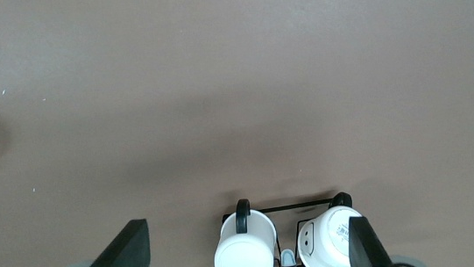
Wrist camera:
Operator: I need to know whether the cup seen at (244,260) is less than 50cm from the hand's fingertips.
A: Yes
B: No
Robot: A
